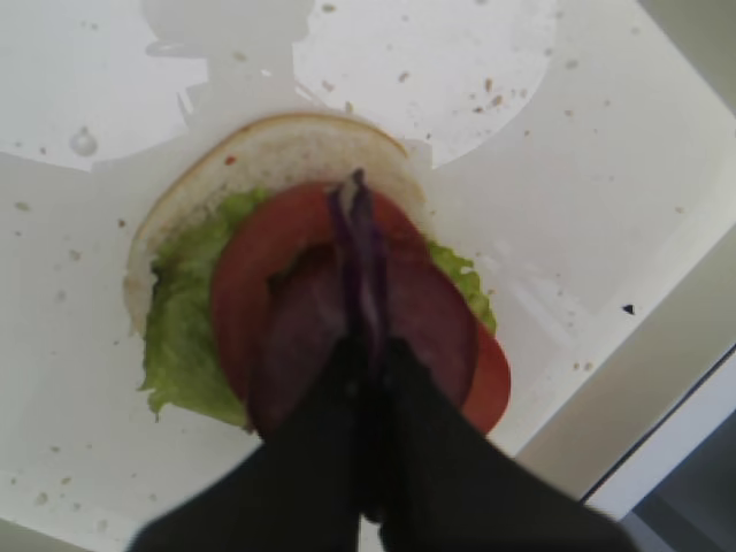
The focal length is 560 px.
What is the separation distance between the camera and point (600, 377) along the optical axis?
195 mm

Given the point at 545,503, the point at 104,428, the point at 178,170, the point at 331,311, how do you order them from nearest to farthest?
the point at 545,503 < the point at 331,311 < the point at 178,170 < the point at 104,428

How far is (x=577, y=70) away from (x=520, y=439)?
0.126 meters

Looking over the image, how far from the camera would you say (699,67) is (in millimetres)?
160

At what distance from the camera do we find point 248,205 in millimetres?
136

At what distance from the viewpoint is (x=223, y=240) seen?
13.7 cm

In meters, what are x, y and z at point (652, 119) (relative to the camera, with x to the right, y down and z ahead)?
(0.082, -0.038, 0.165)

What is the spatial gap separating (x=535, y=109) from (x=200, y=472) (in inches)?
5.92

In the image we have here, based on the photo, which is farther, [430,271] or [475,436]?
[430,271]

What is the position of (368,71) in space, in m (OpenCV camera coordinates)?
(0.000, -0.045, 0.145)

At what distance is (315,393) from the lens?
92mm

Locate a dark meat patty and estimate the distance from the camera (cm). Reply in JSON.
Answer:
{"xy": [431, 316], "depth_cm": 12.8}

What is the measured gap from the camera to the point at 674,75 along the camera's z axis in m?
0.161

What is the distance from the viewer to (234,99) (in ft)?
0.462

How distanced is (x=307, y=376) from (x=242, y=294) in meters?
0.024

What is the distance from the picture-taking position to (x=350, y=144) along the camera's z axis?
13.7 centimetres

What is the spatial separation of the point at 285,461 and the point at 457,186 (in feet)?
0.347

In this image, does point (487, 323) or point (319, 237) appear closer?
point (319, 237)
